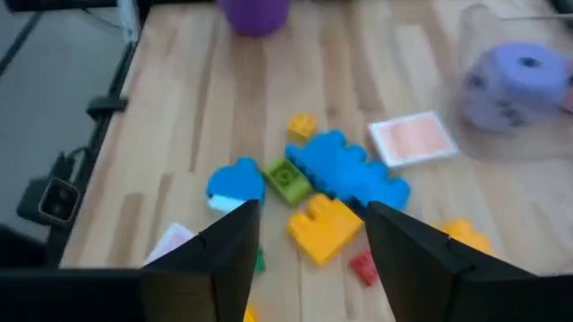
Specify the displacement of the fingertips to the purple die, resolved along the gripper's left-right, up-down and forward-back axes. Round it. Spell it out.
Answer:
Twenty-four centimetres right / two centimetres up / twenty-three centimetres forward
How far up or down in the gripper frame must the TCP shift to be aligned with the yellow block? Round it. Spell it out.
Answer:
Eleven centimetres down
how far till the fingertips are even with the yellow block
Round it. Spell it out.
Answer:
Sixteen centimetres
Give me the side offset to the yellow block, measured from the fingertips. Round it. Spell it out.
Answer:
Three centimetres right
fingertips to the blue blocks, forward component along the gripper's axis only? Round it. Spell it out.
Answer:
Twenty-one centimetres
Where is the blue blocks left-right relative to the gripper fingers, and how far? Round it. Spell it out.
Answer:
Six centimetres right
